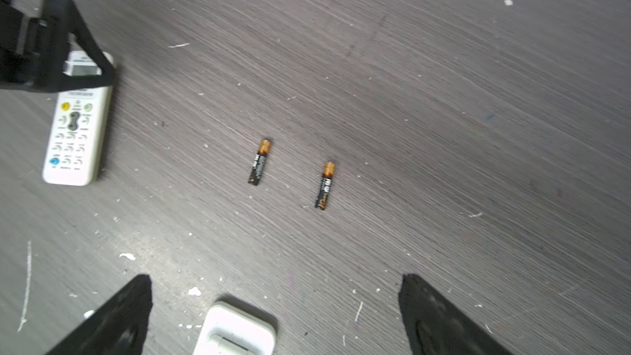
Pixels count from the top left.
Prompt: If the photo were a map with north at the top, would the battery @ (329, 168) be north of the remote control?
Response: no

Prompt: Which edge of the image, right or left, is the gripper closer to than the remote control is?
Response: right

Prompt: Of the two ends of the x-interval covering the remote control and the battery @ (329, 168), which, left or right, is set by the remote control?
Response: left

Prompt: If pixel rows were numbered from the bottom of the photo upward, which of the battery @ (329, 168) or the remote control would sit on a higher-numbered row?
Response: the remote control

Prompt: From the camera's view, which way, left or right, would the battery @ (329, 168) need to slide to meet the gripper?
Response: left

